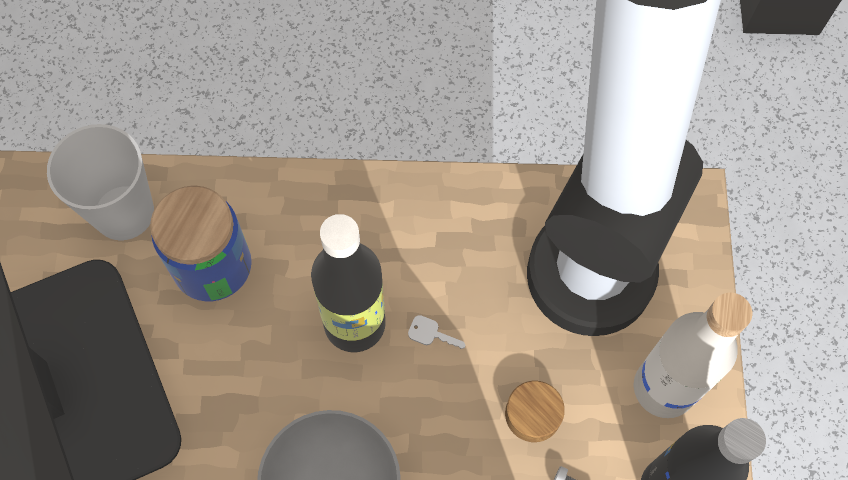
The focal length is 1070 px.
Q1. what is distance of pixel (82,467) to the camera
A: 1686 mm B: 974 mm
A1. B: 974 mm

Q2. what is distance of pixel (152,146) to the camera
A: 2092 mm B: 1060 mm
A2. A: 2092 mm

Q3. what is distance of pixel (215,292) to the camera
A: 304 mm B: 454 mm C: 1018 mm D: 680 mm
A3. C: 1018 mm

